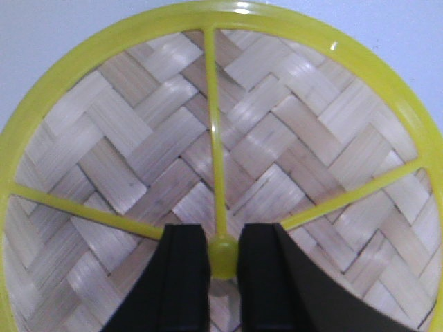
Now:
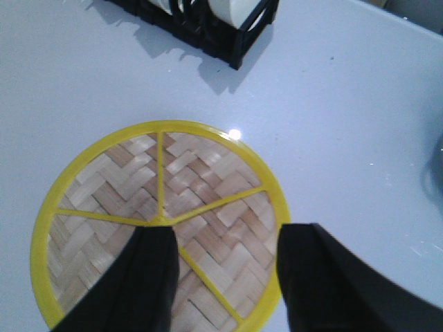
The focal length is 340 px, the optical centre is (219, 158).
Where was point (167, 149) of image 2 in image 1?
[227, 69]
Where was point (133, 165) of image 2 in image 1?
[157, 104]
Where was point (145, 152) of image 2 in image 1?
[182, 75]
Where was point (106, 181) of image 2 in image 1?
[104, 136]
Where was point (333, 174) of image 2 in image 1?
out of view
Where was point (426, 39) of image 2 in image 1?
out of view
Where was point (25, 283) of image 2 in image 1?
hidden
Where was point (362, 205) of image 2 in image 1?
out of view
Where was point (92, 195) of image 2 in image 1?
[78, 165]
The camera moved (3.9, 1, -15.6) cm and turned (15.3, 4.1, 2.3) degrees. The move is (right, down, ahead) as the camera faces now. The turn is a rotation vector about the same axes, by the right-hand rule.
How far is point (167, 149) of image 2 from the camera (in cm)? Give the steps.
In image 1: (227, 69)
Lens distortion: small
With the camera's turn undone = (227, 69) rotated by (-15.3, -4.1, -2.3) degrees = (201, 162)
Disparity in x = 201 - 167 = 34 px
Pixels from centre = 201 - 219 = -18 px
Depth = (focal length · move right - pixels from centre · move ahead) / disparity = (340 · 3.9 - (-18) · (-15.6)) / 34 = (1326 - 280.8) / 34 = 1045.2 / 34 = 30.7 cm
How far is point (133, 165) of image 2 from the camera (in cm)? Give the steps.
In image 1: (157, 104)
Lens distortion: small
With the camera's turn undone = (157, 104) rotated by (-15.3, -4.1, -2.3) degrees = (131, 198)
Disparity in y = 198 - 165 = 33 px
Pixels from centre = 198 - 158 = 40 px
Depth = (focal length · move down - pixels from centre · move ahead) / disparity = (340 · 1 - 40 · (-15.6)) / 33 = (340 - (-624)) / 33 = 964 / 33 = 29.2 cm
